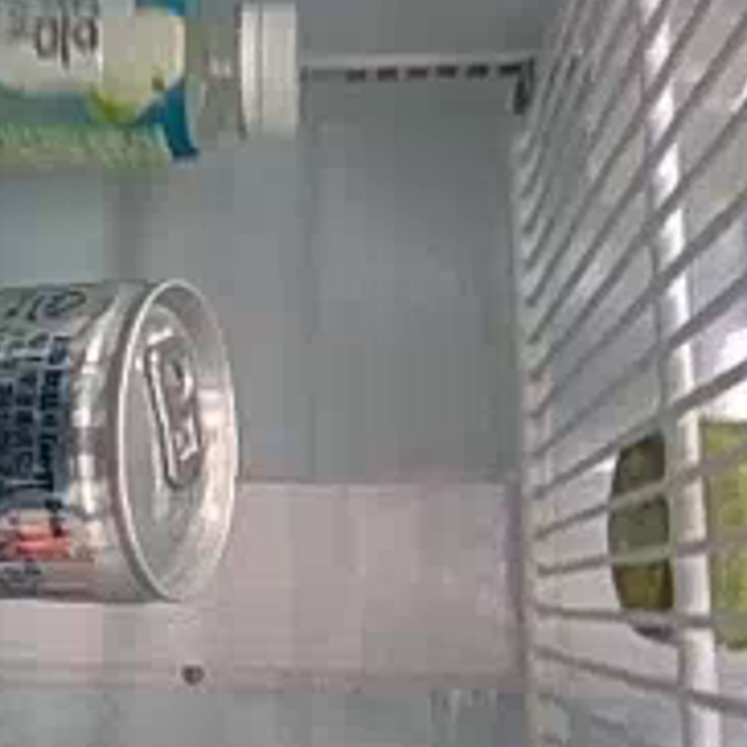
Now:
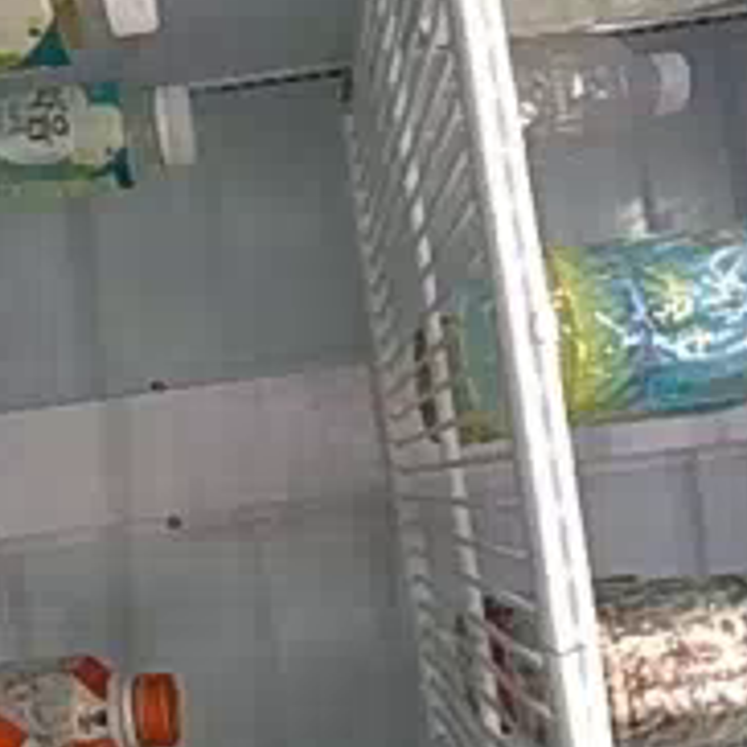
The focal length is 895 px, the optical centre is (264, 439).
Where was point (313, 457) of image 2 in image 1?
[411, 610]
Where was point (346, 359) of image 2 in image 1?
[479, 472]
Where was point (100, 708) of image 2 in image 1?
out of view
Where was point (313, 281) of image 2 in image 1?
[443, 354]
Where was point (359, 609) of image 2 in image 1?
out of view
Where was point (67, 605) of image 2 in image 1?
out of view
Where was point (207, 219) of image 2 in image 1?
[303, 251]
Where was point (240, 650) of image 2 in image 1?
out of view
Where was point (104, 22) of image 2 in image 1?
out of view
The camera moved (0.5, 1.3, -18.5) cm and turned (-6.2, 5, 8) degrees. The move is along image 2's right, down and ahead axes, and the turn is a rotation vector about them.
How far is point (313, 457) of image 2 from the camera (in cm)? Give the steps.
In image 1: (411, 610)
Lens distortion: small
With the camera's turn undone = (411, 610) rotated by (6.2, -5, -8) degrees = (346, 494)
Disparity in y = 494 - 457 = 37 px
Pixels from centre = 494 - 439 = 55 px
Depth = (focal length × move down - pixels from centre × move ahead) / disparity = (895 × 1.3 - 55 × (-18.5)) / 37 = (1163.5 - (-1017.5)) / 37 = 2181 / 37 = 58.9 cm
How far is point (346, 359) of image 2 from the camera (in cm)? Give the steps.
In image 1: (479, 472)
Lens distortion: small
With the camera's turn undone = (479, 472) rotated by (6.2, -5, -8) degrees = (394, 351)
Disparity in x = 394 - 346 = 48 px
Pixels from centre = 394 - 264 = 130 px
Depth = (focal length × move right - pixels from centre × move ahead) / disparity = (895 × 0.5 - 130 × (-18.5)) / 48 = (447.5 - (-2405)) / 48 = 2852.5 / 48 = 59.4 cm
